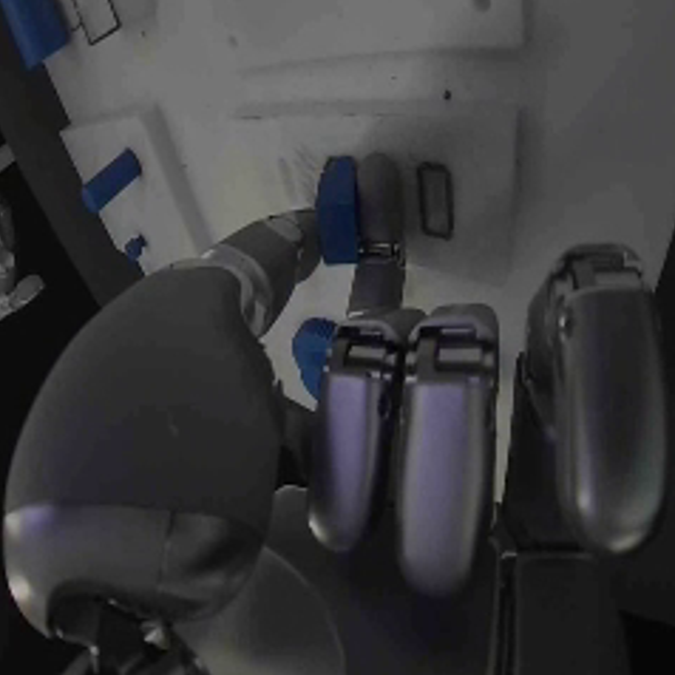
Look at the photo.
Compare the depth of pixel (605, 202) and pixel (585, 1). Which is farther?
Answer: pixel (605, 202)
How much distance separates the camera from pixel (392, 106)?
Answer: 4.6 inches
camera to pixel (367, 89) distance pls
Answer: 4.8 inches
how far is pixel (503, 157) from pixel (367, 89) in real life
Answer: 2.0 inches
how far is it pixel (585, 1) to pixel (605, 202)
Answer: 1.9 inches
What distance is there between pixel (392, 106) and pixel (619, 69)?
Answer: 2.8 inches
